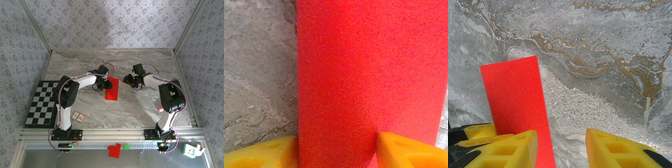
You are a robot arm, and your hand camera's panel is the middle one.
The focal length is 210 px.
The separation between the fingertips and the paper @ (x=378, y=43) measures 5 centimeters.
